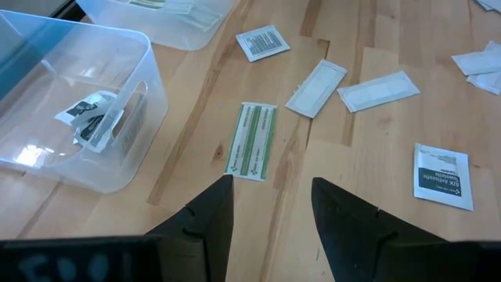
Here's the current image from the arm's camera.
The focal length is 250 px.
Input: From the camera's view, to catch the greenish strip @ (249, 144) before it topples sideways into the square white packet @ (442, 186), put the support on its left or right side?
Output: Right.
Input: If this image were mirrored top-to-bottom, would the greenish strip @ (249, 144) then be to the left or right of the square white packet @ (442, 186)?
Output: Left.
